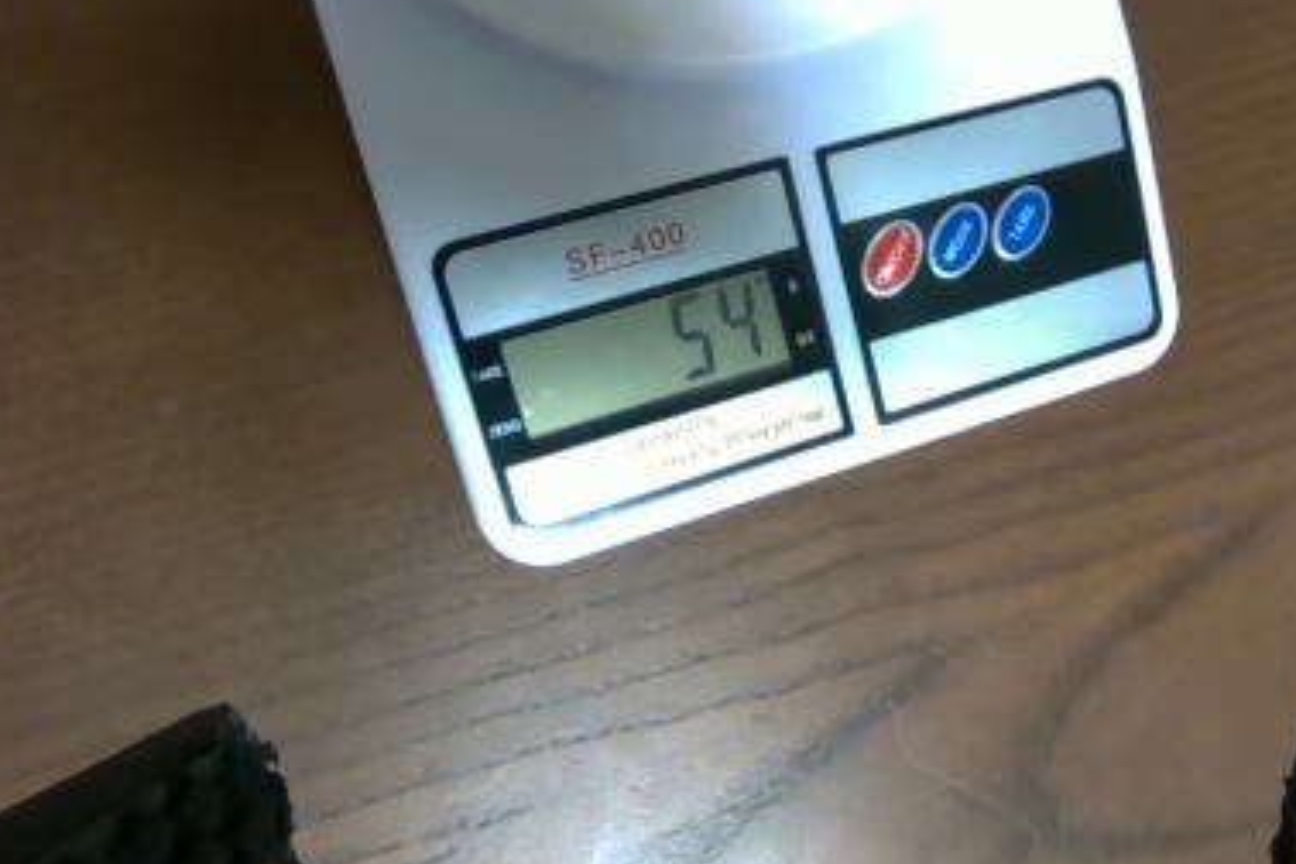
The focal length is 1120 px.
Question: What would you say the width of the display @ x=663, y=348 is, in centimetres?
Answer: It's about 1.8 cm across.

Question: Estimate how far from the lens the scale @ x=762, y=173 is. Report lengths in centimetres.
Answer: Maybe 20.9 cm.

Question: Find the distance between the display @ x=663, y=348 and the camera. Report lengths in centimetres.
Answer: That's 20.8 cm.

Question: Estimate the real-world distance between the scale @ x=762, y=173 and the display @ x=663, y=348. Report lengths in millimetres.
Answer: Roughly 38 mm in a straight line.

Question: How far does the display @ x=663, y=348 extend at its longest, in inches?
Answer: around 2.0 in

